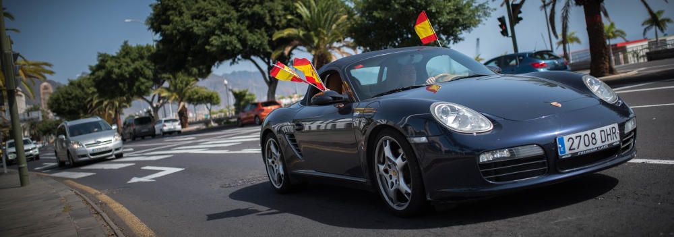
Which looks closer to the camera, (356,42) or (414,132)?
(414,132)

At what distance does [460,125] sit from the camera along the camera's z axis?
368 centimetres

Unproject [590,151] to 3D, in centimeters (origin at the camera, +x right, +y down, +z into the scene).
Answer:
(160, 21, 364)

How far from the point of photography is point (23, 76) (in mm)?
34000

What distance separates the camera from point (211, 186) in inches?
316

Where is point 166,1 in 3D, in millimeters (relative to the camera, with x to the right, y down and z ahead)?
(-11011, -7514, 37250)

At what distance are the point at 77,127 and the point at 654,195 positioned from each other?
17834 mm

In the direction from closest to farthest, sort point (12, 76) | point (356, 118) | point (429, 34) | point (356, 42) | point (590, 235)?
point (590, 235) → point (356, 118) → point (429, 34) → point (12, 76) → point (356, 42)

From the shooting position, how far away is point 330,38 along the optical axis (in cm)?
3575

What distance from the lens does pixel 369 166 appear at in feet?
14.5

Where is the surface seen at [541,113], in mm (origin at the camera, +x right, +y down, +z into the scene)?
(1317, -30, 3723)

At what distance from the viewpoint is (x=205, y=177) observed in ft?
30.2

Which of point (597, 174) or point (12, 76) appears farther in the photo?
point (12, 76)

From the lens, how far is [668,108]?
9.53 meters

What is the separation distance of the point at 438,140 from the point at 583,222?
0.98 metres

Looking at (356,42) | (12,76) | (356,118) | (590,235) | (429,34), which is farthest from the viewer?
(356,42)

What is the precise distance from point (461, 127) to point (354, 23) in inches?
1198

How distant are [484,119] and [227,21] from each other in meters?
32.6

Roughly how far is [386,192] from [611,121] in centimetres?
162

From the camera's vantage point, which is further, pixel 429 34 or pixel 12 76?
pixel 12 76

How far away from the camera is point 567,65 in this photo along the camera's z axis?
20141 mm

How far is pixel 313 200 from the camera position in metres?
5.70

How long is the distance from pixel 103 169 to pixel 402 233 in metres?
12.9
